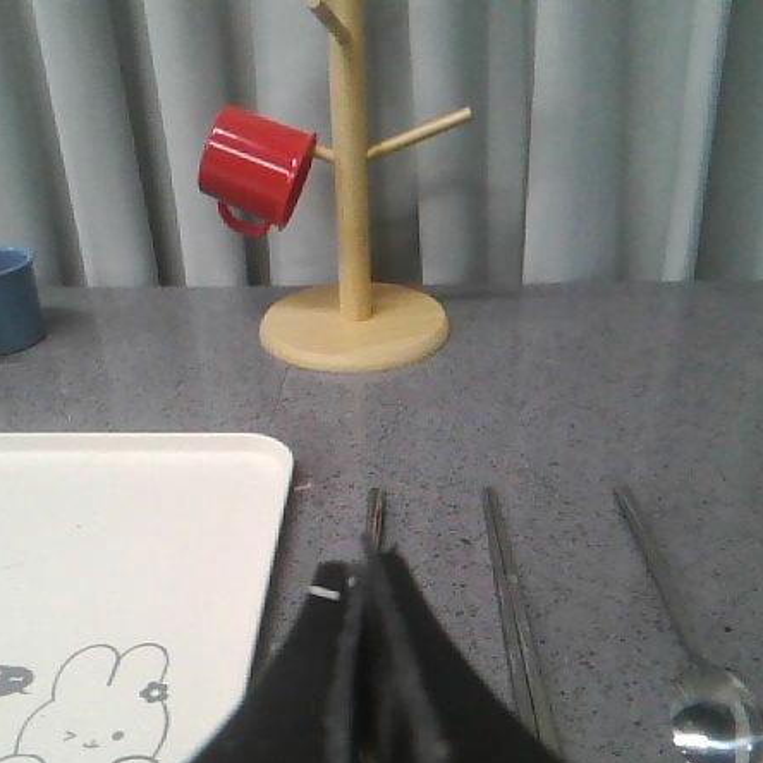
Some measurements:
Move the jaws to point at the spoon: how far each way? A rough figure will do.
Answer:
Shift 0.14 m right and 0.17 m down.
